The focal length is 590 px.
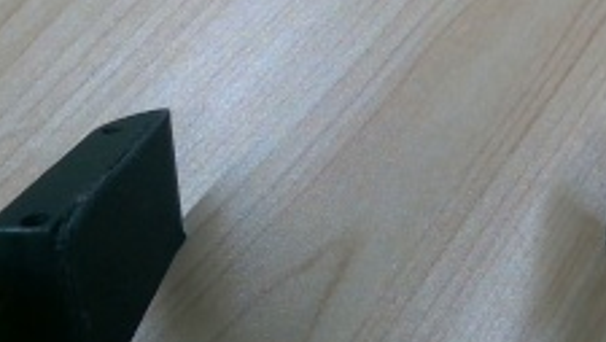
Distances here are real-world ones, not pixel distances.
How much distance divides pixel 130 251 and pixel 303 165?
1.55 inches

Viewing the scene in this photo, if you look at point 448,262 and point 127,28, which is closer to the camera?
point 448,262

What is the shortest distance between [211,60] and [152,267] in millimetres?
49

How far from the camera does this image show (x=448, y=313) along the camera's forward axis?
95 millimetres

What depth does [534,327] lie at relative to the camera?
0.093 metres

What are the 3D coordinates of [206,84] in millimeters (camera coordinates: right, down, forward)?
(-19, -17, 116)

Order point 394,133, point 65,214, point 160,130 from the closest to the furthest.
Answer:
point 65,214 < point 160,130 < point 394,133

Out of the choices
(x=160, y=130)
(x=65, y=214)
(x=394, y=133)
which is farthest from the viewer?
(x=394, y=133)

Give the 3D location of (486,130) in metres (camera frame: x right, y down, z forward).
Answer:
(0.035, -0.008, 0.108)

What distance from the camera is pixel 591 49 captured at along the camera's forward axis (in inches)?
4.46

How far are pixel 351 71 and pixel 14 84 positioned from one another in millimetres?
67

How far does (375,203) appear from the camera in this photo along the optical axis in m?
0.104

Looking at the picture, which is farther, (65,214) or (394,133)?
(394,133)

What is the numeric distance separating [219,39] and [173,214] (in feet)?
0.145

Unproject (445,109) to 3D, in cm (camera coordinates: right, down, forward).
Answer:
(2.8, -1.2, 11.0)

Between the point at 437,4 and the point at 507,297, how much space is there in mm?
62

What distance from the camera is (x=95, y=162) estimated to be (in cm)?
7.5

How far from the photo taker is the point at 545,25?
0.116 meters

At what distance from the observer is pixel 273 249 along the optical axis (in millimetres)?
102

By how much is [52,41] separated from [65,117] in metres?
0.019

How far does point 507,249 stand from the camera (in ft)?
0.324

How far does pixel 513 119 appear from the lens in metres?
0.108
